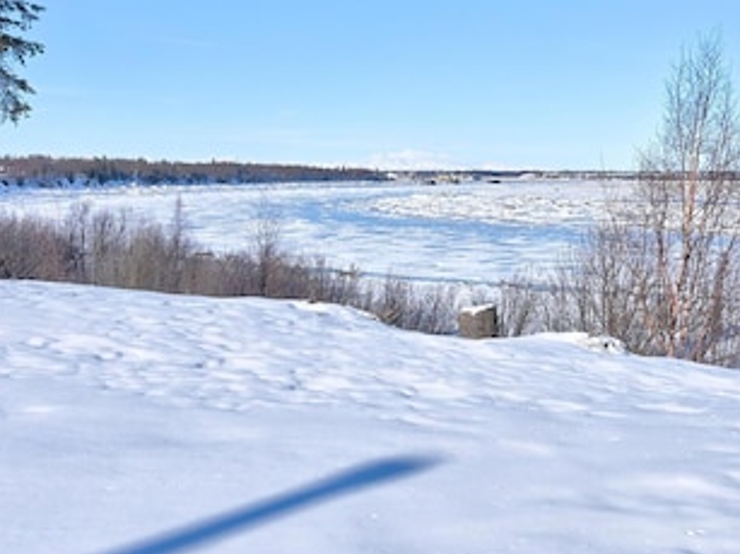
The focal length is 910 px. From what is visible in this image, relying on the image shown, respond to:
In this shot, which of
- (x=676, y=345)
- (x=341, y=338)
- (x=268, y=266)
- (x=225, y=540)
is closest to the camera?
(x=225, y=540)

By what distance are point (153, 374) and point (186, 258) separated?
61.8 ft

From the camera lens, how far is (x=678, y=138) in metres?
19.9

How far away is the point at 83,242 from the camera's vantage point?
99.7 feet

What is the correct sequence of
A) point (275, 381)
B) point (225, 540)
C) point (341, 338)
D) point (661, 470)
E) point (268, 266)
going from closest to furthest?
1. point (225, 540)
2. point (661, 470)
3. point (275, 381)
4. point (341, 338)
5. point (268, 266)

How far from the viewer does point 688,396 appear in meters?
8.52

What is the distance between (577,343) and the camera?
1131 cm

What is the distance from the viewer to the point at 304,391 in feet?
26.4

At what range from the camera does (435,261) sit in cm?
3478

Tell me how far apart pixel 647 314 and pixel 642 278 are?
93cm

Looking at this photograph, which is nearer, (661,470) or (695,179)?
(661,470)

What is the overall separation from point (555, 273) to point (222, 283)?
10.7m

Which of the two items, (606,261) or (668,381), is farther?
(606,261)

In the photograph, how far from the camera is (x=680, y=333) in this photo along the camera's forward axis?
18933mm

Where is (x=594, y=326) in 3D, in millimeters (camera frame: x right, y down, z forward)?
(5333, 1167, 21518)

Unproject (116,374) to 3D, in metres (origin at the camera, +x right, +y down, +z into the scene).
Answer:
(-2.22, 0.84, 8.35)

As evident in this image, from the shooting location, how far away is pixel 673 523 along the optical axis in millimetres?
4750

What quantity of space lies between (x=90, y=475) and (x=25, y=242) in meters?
24.0

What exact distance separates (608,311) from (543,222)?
3457 cm

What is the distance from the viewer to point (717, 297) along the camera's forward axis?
18963 millimetres

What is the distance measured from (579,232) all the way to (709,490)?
40.6 meters

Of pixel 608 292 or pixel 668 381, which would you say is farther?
pixel 608 292

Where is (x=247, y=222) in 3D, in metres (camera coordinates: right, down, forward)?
(-6.44, -2.92, 48.77)
